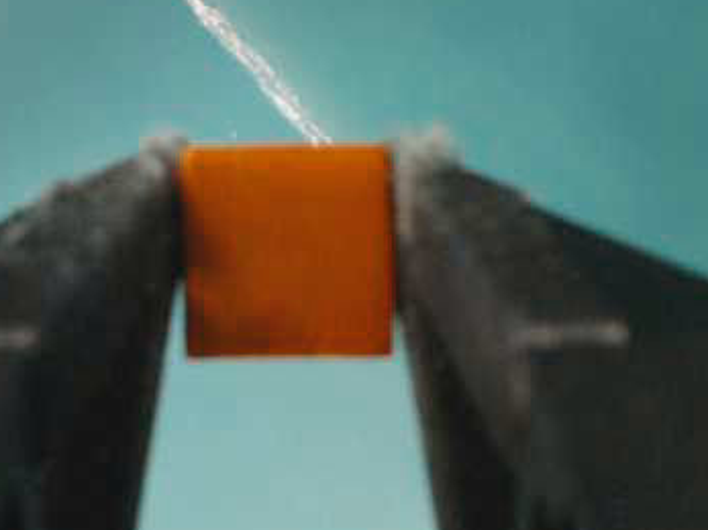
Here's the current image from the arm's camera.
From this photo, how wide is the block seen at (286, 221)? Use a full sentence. To grasp the block seen at (286, 221), the gripper must open about 0.024 m.
